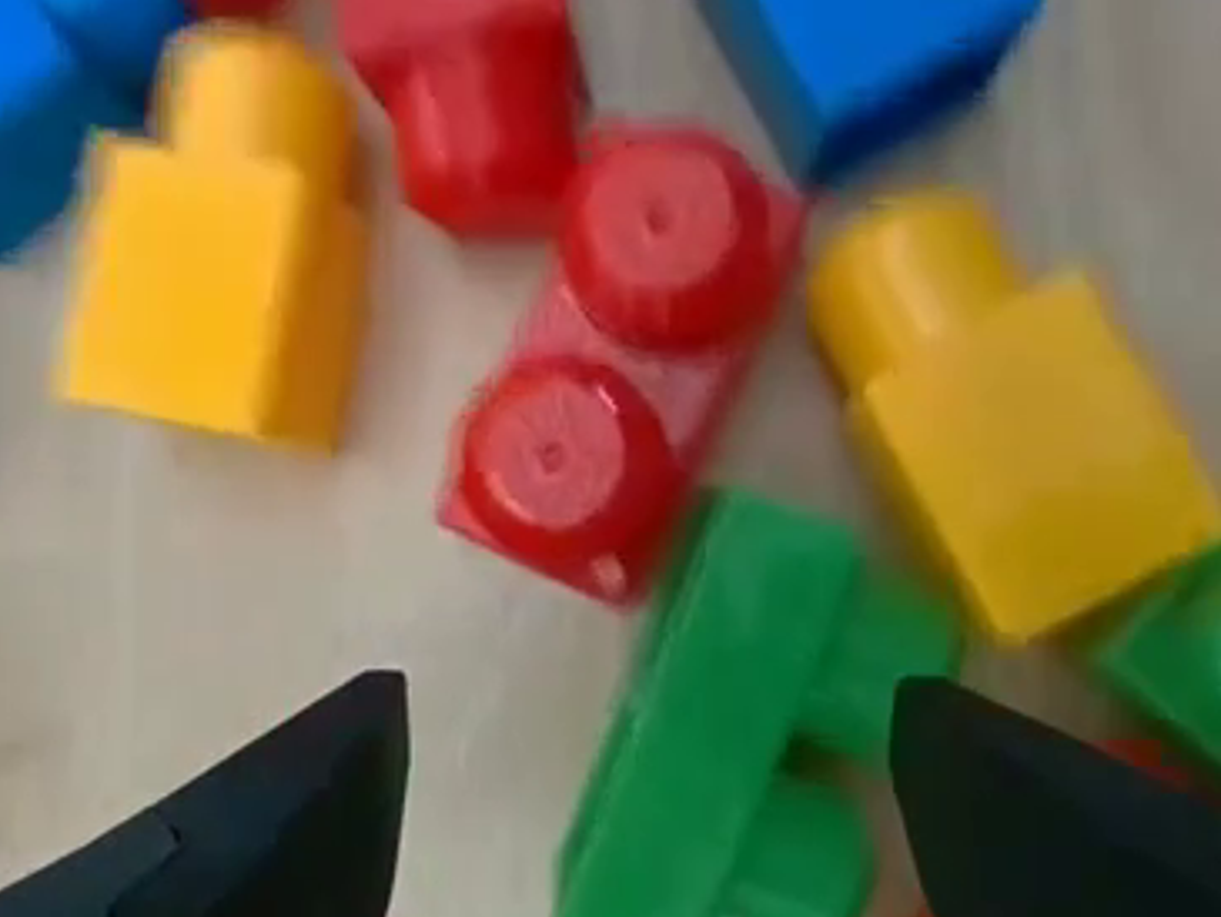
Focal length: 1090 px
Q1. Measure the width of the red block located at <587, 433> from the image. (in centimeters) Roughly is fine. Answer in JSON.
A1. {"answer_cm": 3}

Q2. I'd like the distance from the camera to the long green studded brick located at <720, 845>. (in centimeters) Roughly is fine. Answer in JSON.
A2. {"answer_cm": 14}

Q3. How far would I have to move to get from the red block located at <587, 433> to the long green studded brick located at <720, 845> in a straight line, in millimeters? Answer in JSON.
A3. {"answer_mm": 54}

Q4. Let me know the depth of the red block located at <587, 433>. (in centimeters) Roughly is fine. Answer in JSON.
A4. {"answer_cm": 13}

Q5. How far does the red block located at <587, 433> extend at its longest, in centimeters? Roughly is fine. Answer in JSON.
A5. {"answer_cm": 6}

